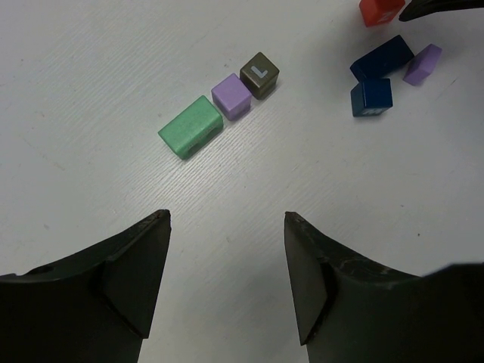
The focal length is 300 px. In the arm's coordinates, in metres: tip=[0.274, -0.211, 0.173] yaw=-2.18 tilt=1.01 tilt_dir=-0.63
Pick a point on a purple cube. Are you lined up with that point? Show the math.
Purple cube: pixel (231, 96)
Spot straight below the gripper: (226, 219)
Gap right in the picture ≈ 0.004 m
Gap up in the picture ≈ 0.119 m
Picture right, in the arm's axes = (cos(yaw), sin(yaw)) = (cos(-2.18), sin(-2.18)) = (-0.572, -0.820)
Picture up, in the arm's axes = (-sin(yaw), cos(yaw)) = (0.820, -0.572)
Move = gap right × picture right + gap up × picture up = 0.004 × (-0.572, -0.820) + 0.119 × (0.820, -0.572) = (0.095, -0.071) m
Target = tip + move = (0.274, -0.211) + (0.095, -0.071) = (0.369, -0.282) m
Distance to move = √(0.095² + (-0.071)²) = 0.119 m
Lined up (within 0.02 m)? 0.119 ≥ 0.02, so no
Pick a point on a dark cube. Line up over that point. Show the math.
Dark cube: pixel (260, 76)
Spot straight below the gripper: (226, 219)
Gap right in the picture ≈ 0.033 m
Gap up in the picture ≈ 0.140 m
Picture right, in the arm's axes = (cos(yaw), sin(yaw)) = (cos(-2.18), sin(-2.18)) = (-0.572, -0.820)
Picture up, in the arm's axes = (-sin(yaw), cos(yaw)) = (0.820, -0.572)
Move = gap right × picture right + gap up × picture up = 0.033 × (-0.572, -0.820) + 0.140 × (0.820, -0.572) = (0.096, -0.107) m
Target = tip + move = (0.274, -0.211) + (0.096, -0.107) = (0.370, -0.318) m
Distance to move = √(0.096² + (-0.107)²) = 0.144 m
Lined up already (within 0.02 m)? 0.144 ≥ 0.02, so no
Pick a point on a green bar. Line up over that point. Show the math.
Green bar: pixel (192, 126)
Spot straight below the gripper: (226, 219)
Gap right in the picture ≈ -0.034 m
Gap up in the picture ≈ 0.089 m
Picture right, in the arm's axes = (cos(yaw), sin(yaw)) = (cos(-2.18), sin(-2.18)) = (-0.572, -0.820)
Picture up, in the arm's axes = (-sin(yaw), cos(yaw)) = (0.820, -0.572)
Move = gap right × picture right + gap up × picture up = -0.034 × (-0.572, -0.820) + 0.089 × (0.820, -0.572) = (0.092, -0.023) m
Target = tip + move = (0.274, -0.211) + (0.092, -0.023) = (0.366, -0.234) m
Distance to move = √(0.092² + (-0.023)²) = 0.095 m
Lined up already (within 0.02 m)? 0.095 ≥ 0.02, so no
